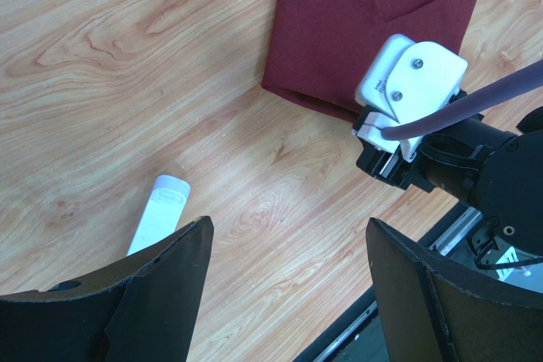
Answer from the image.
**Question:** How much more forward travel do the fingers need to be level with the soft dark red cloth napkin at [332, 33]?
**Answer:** Roughly 257 mm.

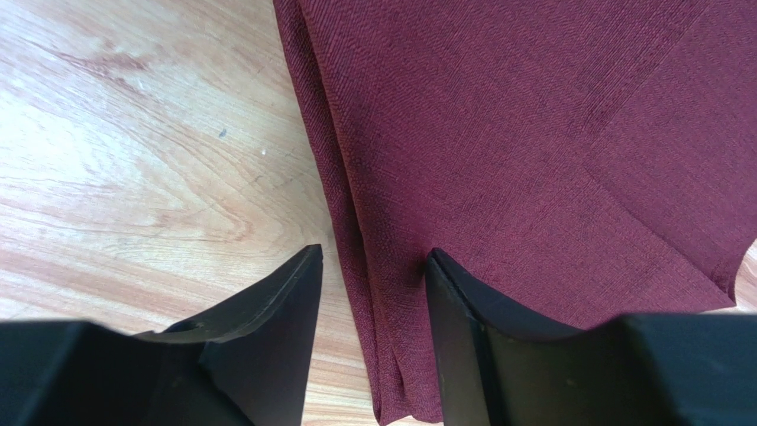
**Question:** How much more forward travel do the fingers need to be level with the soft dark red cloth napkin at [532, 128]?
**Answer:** Roughly 51 mm.

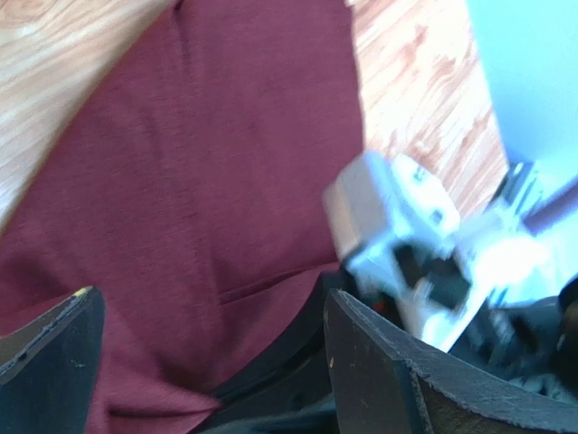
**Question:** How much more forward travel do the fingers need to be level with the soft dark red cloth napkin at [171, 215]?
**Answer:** Roughly 105 mm.

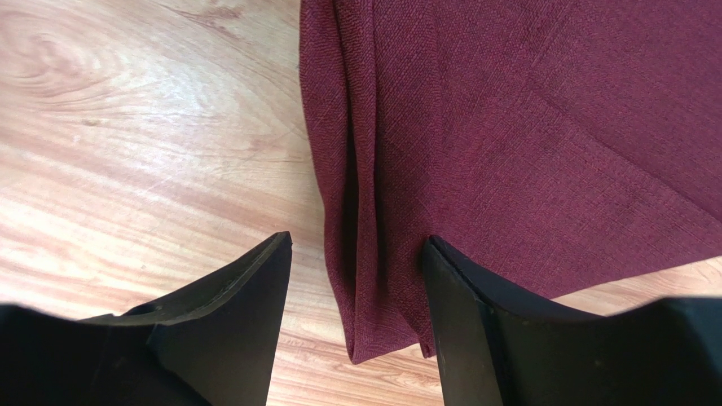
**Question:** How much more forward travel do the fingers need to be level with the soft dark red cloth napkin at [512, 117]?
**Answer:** Roughly 59 mm.

